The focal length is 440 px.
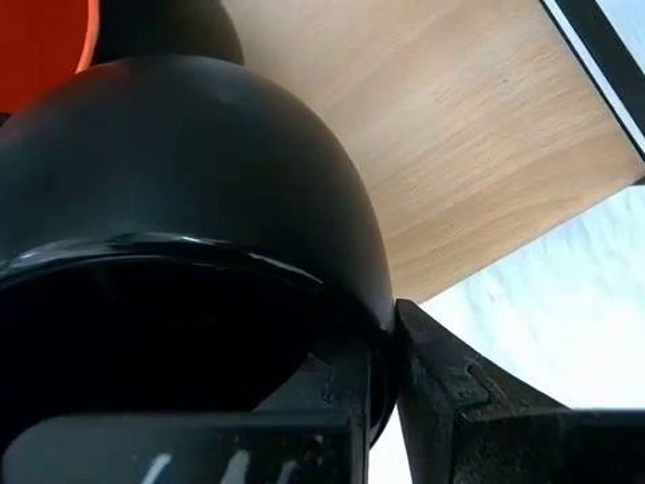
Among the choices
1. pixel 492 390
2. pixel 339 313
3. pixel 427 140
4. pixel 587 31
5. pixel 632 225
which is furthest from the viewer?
pixel 632 225

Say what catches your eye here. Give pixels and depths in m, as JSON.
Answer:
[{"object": "black mug", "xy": [145, 242], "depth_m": 0.070}]

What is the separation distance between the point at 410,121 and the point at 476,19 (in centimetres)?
5.3

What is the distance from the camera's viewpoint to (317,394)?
0.061m

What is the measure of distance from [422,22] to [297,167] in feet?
0.489

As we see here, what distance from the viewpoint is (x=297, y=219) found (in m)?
0.082

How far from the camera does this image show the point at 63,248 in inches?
2.75

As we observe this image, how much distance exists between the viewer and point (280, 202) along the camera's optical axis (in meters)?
0.082

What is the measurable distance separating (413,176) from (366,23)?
0.252 ft

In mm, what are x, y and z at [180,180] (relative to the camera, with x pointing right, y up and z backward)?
(-25, 11, -78)

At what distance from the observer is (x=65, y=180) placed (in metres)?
0.077

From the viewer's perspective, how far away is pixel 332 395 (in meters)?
0.060

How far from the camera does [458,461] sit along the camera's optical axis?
60mm

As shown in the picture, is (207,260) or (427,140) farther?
(427,140)

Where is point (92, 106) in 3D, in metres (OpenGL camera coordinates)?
(-0.045, 0.027, -0.088)

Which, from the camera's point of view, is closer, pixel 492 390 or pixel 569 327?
pixel 492 390

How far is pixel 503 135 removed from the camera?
0.194 meters

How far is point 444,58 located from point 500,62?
0.083 ft
